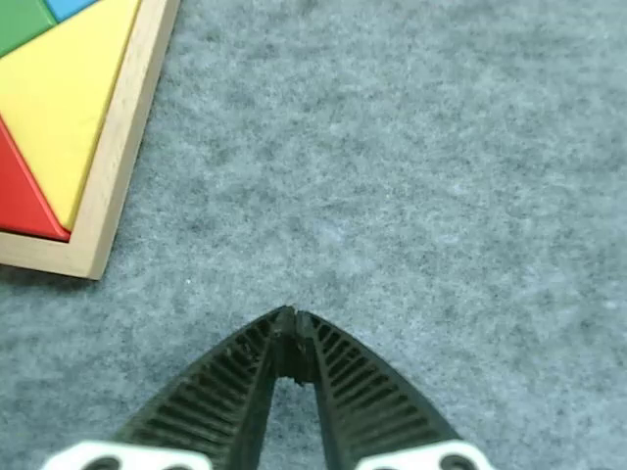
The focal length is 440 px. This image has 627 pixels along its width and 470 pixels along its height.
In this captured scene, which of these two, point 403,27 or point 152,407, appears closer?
point 152,407

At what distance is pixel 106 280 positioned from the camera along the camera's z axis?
0.145 meters

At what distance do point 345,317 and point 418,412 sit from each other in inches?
2.21

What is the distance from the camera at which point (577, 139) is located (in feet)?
0.491

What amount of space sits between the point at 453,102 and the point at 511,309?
0.073 meters

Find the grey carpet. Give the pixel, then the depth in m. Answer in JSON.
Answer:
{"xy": [441, 195], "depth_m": 0.148}

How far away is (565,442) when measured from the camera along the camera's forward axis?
130 mm

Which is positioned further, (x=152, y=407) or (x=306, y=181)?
(x=306, y=181)

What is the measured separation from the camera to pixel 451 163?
0.492 ft

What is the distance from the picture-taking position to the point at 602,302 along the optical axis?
0.454ft

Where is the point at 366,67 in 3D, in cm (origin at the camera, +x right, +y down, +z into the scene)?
(1.5, -6.0, 15.9)

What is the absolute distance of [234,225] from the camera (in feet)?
0.486

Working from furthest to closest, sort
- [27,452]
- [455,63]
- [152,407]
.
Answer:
[455,63] > [27,452] > [152,407]

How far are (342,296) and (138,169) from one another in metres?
0.083

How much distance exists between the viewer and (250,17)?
166 mm

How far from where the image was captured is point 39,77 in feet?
0.498

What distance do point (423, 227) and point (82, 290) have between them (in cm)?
11.3

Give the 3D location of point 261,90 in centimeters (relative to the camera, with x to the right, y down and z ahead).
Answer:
(-2.3, -5.2, 15.9)
